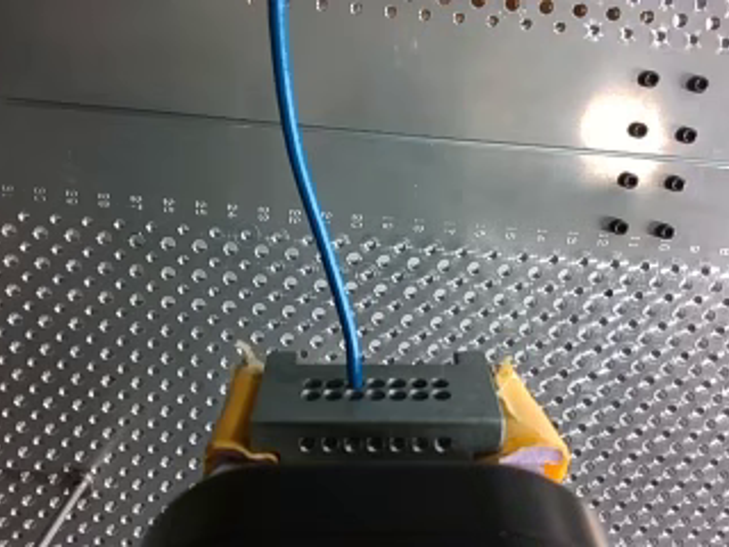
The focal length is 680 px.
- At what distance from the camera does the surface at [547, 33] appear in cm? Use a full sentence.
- The distance from the camera to the surface at [547, 33] is 40.9cm.
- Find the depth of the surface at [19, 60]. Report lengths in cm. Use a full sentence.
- The depth of the surface at [19, 60] is 41.1cm.
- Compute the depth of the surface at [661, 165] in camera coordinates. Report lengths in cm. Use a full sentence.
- Judging by eye, the surface at [661, 165] is 43.2cm from the camera.
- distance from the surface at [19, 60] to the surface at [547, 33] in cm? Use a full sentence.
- Between the surface at [19, 60] and the surface at [547, 33], the distance is 31.2cm.
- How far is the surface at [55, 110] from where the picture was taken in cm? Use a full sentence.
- From the viewpoint of this photo, the surface at [55, 110] is 41.9cm away.
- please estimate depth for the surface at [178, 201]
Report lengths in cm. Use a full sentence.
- The depth of the surface at [178, 201] is 43.5cm.
